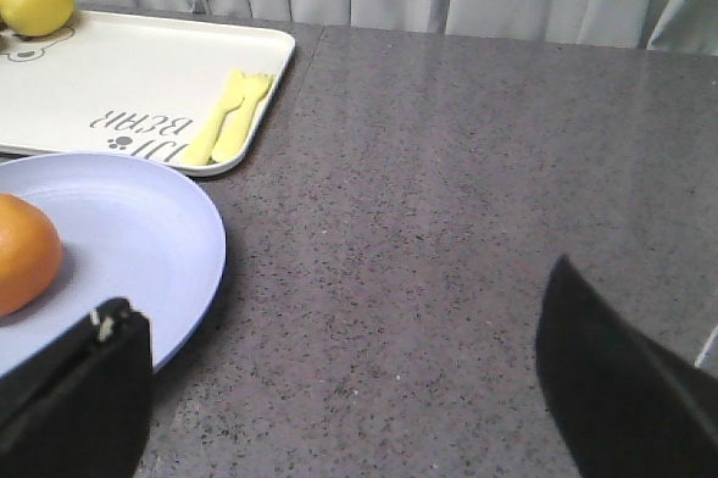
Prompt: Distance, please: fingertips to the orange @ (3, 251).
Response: 283 mm

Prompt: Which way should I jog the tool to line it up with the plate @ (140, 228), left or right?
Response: Left

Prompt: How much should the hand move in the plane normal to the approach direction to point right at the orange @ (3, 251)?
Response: 183 mm to the left, then 87 mm down

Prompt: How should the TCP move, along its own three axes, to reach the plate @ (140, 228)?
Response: 135 mm to the left, then 113 mm down, then 278 mm forward

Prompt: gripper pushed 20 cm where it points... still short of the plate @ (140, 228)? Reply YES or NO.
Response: YES

